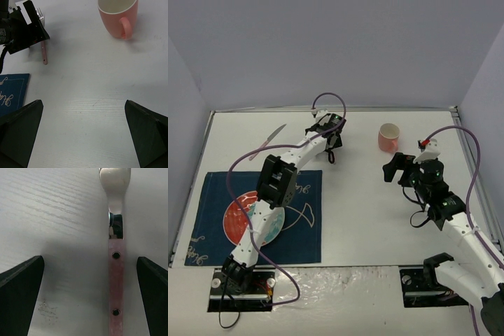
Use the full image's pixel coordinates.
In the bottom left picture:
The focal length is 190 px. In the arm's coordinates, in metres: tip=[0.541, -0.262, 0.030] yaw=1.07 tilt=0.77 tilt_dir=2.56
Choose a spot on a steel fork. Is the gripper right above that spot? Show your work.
Steel fork: pixel (116, 240)
Where the gripper would land: (90, 260)
Gap right in the picture ≈ 0.020 m
Gap up in the picture ≈ 0.016 m
Picture right, in the arm's axes = (cos(yaw), sin(yaw)) = (cos(1.07), sin(1.07)) = (0.480, 0.877)
Picture up, in the arm's axes = (-sin(yaw), cos(yaw)) = (-0.877, 0.480)
Move = gap right × picture right + gap up × picture up = 0.020 × (0.480, 0.877) + 0.016 × (-0.877, 0.480) = (-0.004, 0.025) m
New position = tip + move = (0.541, -0.262) + (-0.004, 0.025) = (0.537, -0.237) m
Distance to move = √((-0.004)² + 0.025²) = 0.025 m
Lined up (within 0.02 m)? 0.025 ≥ 0.02, so no
